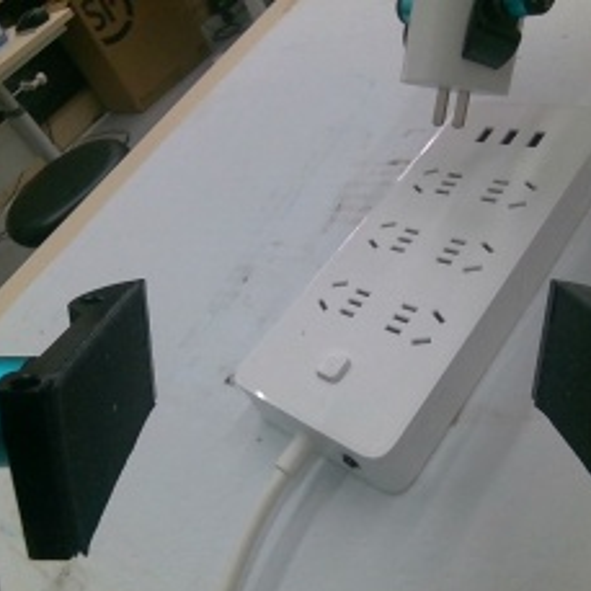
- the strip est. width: 9 cm
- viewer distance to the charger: 22 cm
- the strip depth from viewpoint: 25 cm
